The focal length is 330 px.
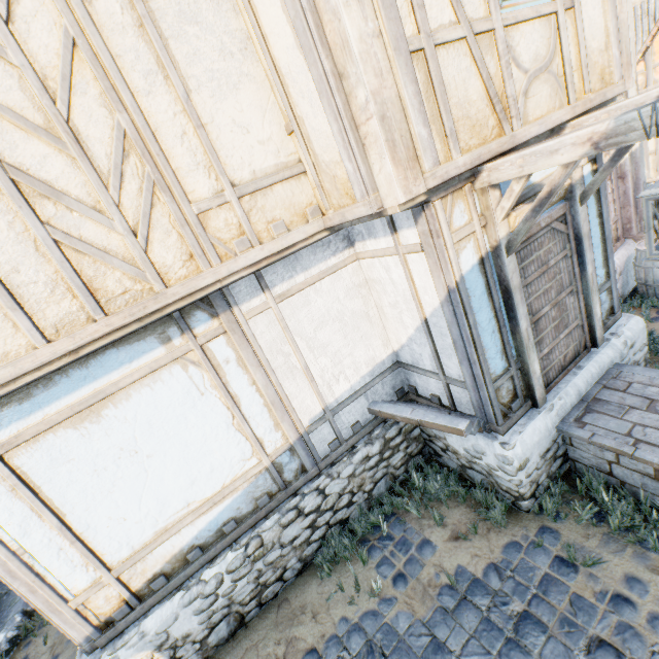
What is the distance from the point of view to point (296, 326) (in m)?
4.28

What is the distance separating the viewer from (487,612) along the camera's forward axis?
11.1ft

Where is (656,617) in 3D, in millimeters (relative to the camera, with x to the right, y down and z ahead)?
(2864, 2521, 2887)

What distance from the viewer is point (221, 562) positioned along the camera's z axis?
403 centimetres

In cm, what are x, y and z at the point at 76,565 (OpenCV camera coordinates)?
(-264, 247, 344)

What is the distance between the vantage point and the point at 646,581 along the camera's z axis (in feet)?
10.2

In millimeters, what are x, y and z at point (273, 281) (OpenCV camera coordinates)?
(-692, -590, 4062)

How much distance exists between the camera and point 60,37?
8.08 ft

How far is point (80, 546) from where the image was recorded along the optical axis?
134 inches

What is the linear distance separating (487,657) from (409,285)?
3723 mm

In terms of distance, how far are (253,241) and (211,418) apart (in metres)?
2.14

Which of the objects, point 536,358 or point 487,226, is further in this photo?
point 536,358

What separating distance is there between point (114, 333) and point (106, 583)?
284 cm

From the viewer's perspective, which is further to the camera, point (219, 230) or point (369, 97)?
point (219, 230)

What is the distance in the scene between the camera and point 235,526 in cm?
416

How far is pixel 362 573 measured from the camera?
421 cm

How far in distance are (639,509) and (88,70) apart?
22.1ft

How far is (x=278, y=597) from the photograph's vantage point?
4.36m

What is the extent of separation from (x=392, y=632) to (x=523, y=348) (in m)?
3.44

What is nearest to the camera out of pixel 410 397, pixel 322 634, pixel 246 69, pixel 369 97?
pixel 369 97

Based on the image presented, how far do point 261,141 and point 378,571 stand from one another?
5.14 metres

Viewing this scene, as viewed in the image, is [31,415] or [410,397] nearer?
[31,415]

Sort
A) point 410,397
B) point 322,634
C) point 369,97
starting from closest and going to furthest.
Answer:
point 369,97, point 322,634, point 410,397
